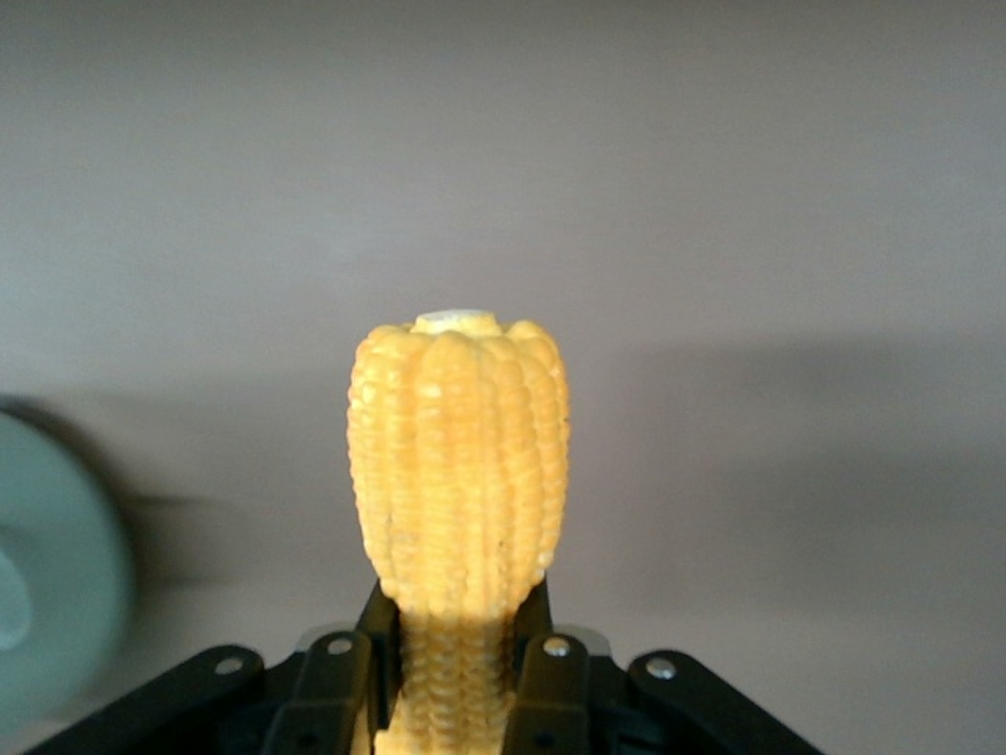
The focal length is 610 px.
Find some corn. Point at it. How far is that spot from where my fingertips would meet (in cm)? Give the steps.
Where the fingertips would meet: at (466, 601), depth: about 16.4 cm
Corn: at (459, 397), depth: about 12.2 cm
Forward = object depth - fingertip depth = 12.2 - 16.4 = -4.2 cm
Right of the fingertips: about 0.1 cm
Down from the fingertips: about -5.6 cm
Straight-line distance = sqrt(forward^2 + right^2 + down^2) = sqrt((-4.2)^2 + 0.1^2 + (-5.6)^2) = 7.0 cm
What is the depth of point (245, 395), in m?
0.426
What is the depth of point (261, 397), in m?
0.424
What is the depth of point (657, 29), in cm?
34.3
